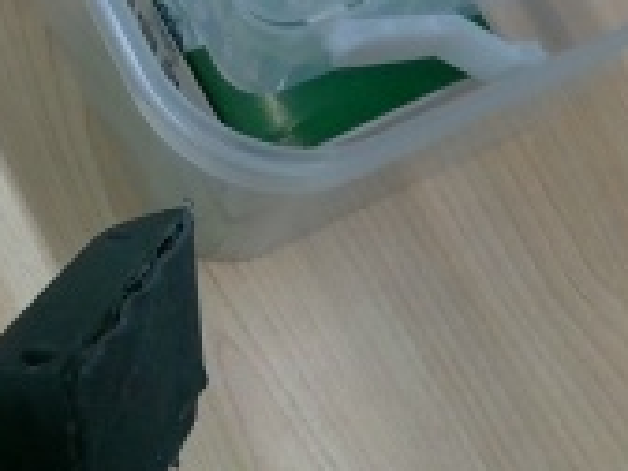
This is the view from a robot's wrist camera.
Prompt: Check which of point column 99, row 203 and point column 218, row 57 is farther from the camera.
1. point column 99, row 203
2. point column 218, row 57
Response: 1

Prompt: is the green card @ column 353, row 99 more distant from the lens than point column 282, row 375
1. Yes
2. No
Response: 2

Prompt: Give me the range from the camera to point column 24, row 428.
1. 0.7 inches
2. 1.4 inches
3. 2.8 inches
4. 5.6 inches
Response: 3

